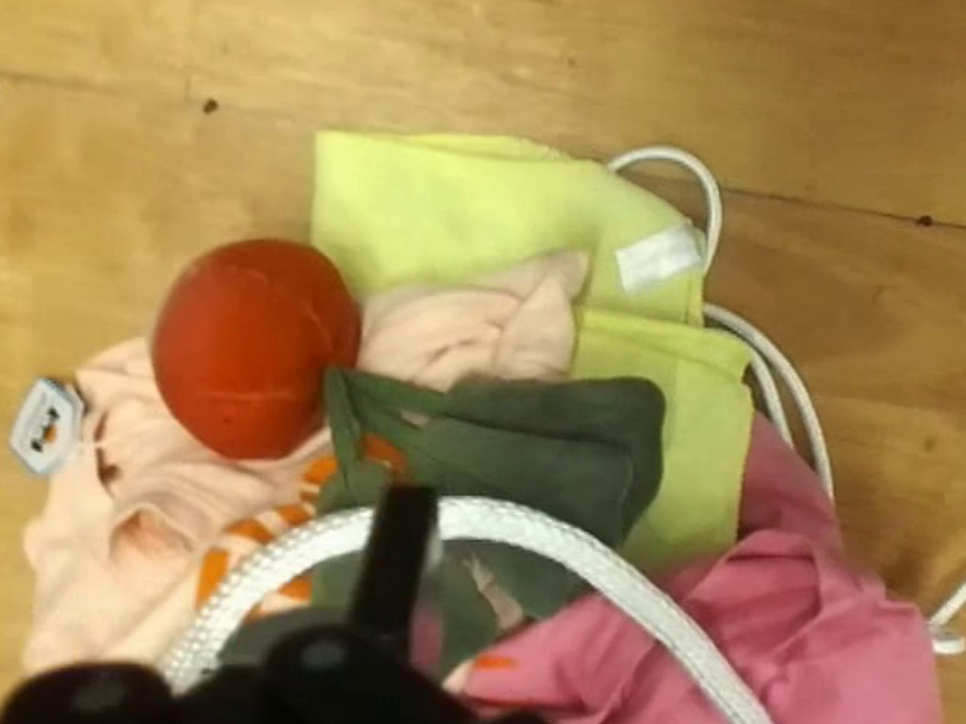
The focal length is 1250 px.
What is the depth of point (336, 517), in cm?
41.5
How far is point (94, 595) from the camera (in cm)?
45.8
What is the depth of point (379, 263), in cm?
50.5
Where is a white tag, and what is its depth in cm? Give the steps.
Position in the image: (48, 421)
Endpoints: (32, 472), (62, 383)
Size in pixels = √((62 - 32)² + (472 - 383)²) = 94 px
True size ≈ 3.7 cm
Distance from the camera = focal length × true size / size in pixels = 1250 × 3.7 / 94 = 49.2 cm
